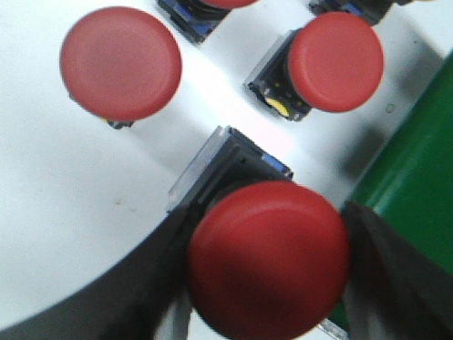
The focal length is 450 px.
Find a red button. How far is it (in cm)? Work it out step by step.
Position in the image: (120, 56)
Edges: (80, 104), (160, 24)
Span in the image = √((160 - 80)² + (104 - 24)²) = 113 px
Real span ≈ 3.7 cm
Depth = focal length · real span / span in the image = 450 · 3.7 / 113 = 14.7 cm
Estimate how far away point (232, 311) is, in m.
0.10
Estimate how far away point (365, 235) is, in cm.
10.6
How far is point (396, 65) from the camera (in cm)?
26.0
